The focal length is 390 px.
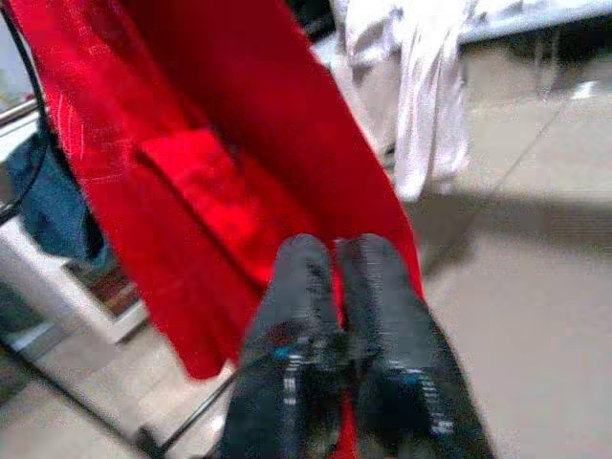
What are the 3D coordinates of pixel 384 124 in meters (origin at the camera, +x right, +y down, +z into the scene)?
(0.172, -0.209, 0.816)

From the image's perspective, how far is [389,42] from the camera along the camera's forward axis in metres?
0.73

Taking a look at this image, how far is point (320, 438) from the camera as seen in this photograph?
0.06 metres

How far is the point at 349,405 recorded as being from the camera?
0.06 m

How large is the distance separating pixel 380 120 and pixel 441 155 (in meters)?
0.15

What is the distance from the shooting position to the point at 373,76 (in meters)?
0.78

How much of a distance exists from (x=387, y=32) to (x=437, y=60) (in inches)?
4.58

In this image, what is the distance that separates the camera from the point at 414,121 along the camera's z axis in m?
0.74

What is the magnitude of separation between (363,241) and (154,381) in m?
1.17

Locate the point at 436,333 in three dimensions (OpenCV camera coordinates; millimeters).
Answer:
(23, 19, 66)

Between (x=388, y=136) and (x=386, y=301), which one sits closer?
(x=386, y=301)

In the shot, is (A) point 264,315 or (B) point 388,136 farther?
(B) point 388,136

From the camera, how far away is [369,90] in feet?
2.65

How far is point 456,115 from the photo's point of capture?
0.75 meters

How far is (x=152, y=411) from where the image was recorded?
985 millimetres

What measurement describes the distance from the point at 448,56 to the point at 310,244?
70.6cm

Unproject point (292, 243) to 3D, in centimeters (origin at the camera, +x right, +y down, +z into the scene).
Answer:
(-0.3, 0.5, 8.9)

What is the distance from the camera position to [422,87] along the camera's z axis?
70.5 centimetres

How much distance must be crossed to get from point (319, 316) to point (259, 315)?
0.036 ft
